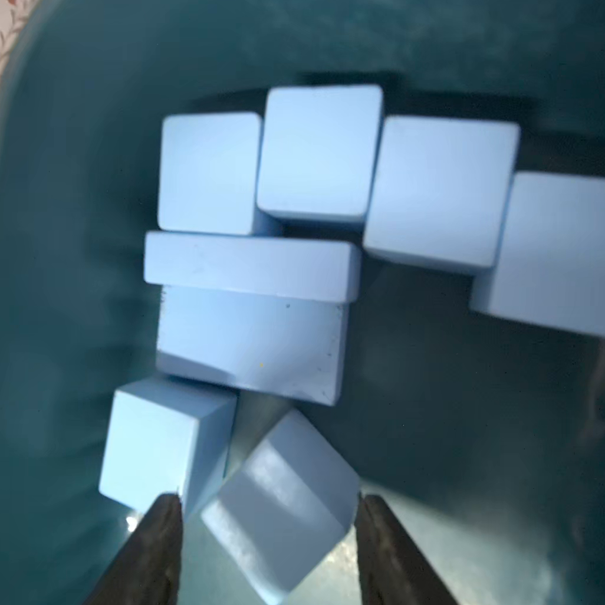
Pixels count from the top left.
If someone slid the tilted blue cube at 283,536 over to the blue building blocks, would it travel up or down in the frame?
up
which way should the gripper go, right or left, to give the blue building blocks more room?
left
